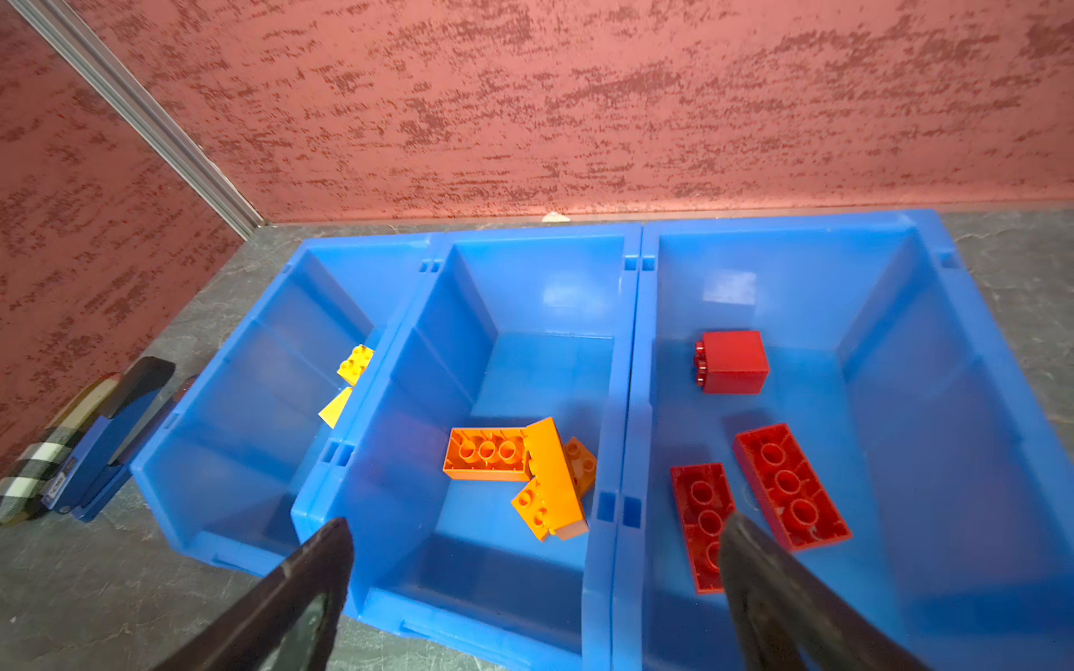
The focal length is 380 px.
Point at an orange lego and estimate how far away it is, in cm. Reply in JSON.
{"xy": [486, 453], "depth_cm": 28.4}
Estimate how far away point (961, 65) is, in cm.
28.1
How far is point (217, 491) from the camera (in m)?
0.278
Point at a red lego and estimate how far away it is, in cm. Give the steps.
Location: (800, 511)
Opposite edges: (760, 505), (815, 474)
Apparent span = √((815 - 760)² + (505 - 474)²) = 63 px
Physical span ≈ 3.7 cm
Depth = focal length × physical span / apparent span = 380 × 3.7 / 63 = 22.3 cm
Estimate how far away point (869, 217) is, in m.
0.212
